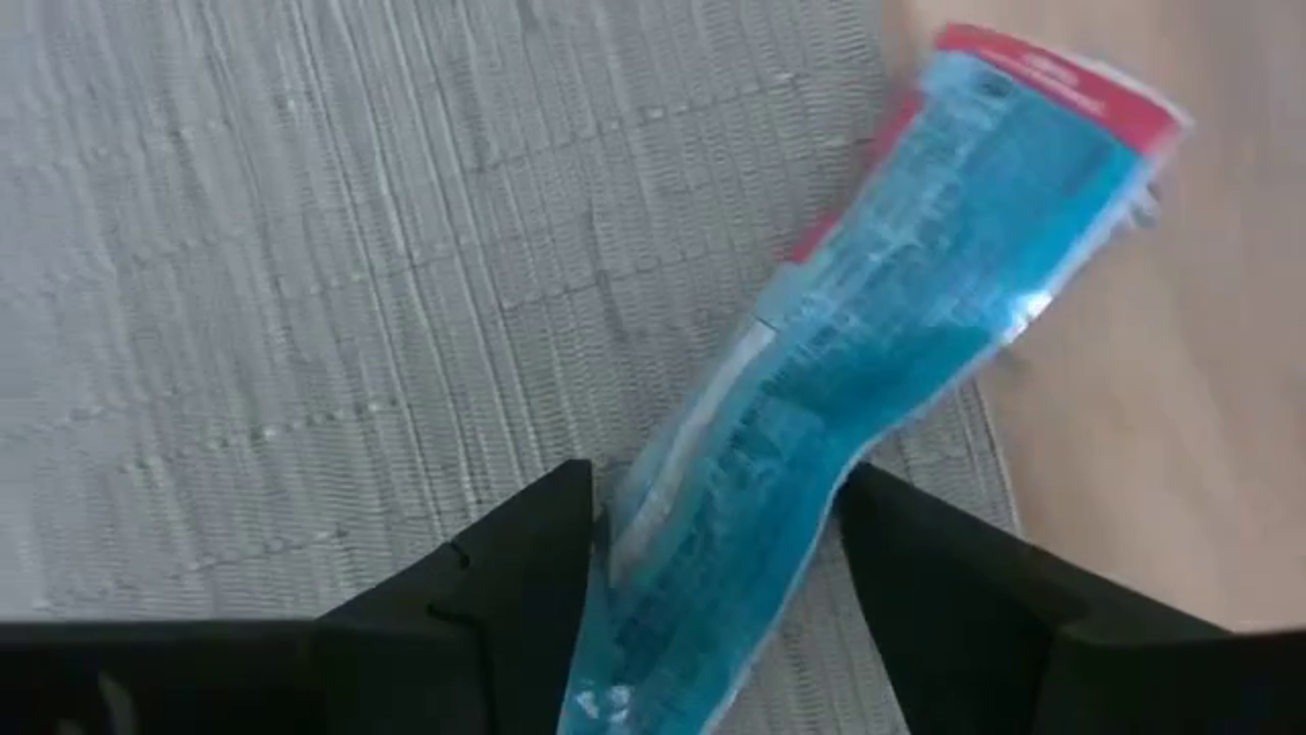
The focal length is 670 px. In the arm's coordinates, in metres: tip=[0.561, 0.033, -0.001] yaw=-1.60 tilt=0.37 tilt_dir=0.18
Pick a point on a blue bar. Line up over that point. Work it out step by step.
Blue bar: pixel (858, 388)
Where the gripper would land: (721, 485)
Offset right in the picture ~ 0.020 m
Offset up in the picture ~ 0.016 m
Picture right, in the arm's axes = (cos(yaw), sin(yaw)) = (cos(-1.60), sin(-1.60)) = (-0.029, -1.000)
Picture up, in the arm's axes = (-sin(yaw), cos(yaw)) = (1.000, -0.029)
Move = offset right * picture right + offset up * picture up = 0.020 * (-0.029, -1.000) + 0.016 * (1.000, -0.029) = (0.015, -0.020) m
New position = tip + move = (0.561, 0.033) + (0.015, -0.020) = (0.576, 0.013) m
Distance to move = sqrt(0.015**2 + (-0.020)**2) = 0.025 m
Lined up to begin with (within 0.02 m)? 0.025 >= 0.02, so no
